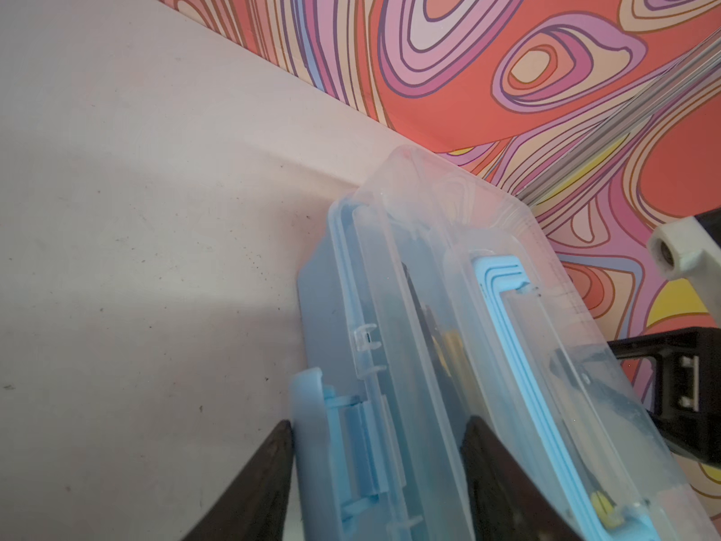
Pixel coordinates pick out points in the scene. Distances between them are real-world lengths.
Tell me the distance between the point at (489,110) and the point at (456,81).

Just about 9.4 centimeters.

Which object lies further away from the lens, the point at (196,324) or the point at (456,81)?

It's the point at (456,81).

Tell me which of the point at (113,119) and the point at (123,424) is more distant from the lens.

It's the point at (113,119).

